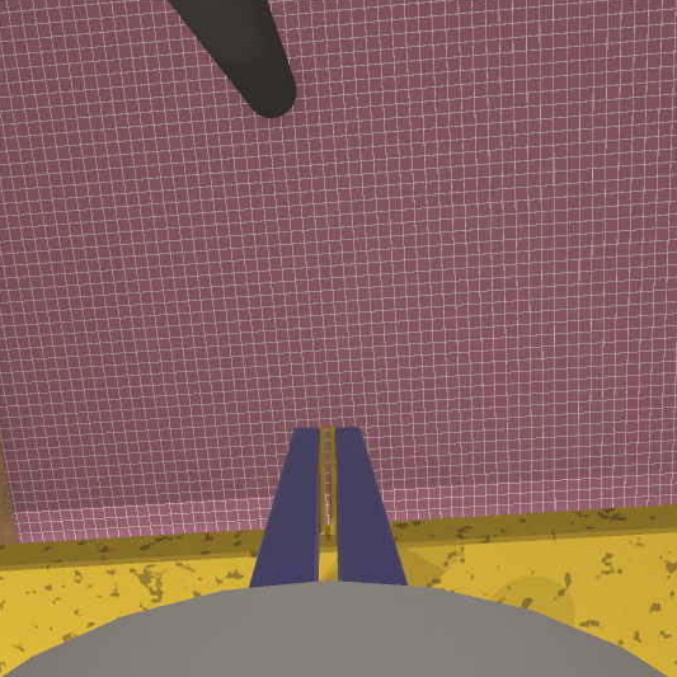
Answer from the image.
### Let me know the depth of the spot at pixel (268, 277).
approximately 1.014 metres

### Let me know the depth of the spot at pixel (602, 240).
approximately 0.994 metres

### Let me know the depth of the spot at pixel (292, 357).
approximately 1.043 metres

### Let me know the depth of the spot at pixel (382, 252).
approximately 1.002 metres

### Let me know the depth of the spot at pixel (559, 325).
approximately 1.025 metres

